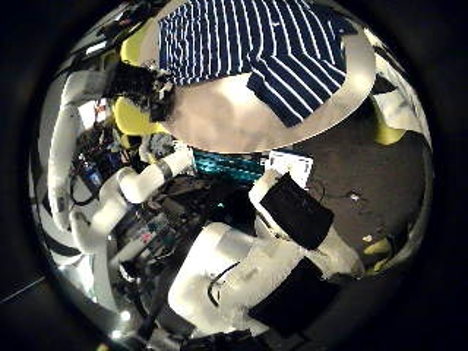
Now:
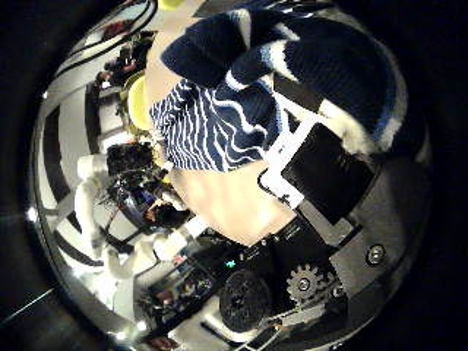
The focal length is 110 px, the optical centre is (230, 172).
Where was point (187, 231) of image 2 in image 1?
[166, 164]
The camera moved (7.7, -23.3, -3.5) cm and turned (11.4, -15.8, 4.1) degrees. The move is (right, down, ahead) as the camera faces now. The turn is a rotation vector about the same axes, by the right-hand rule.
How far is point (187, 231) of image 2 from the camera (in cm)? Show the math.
In image 1: (166, 164)
Lens distortion: too large to triangulate
Estimated depth ≈ 50.8 cm
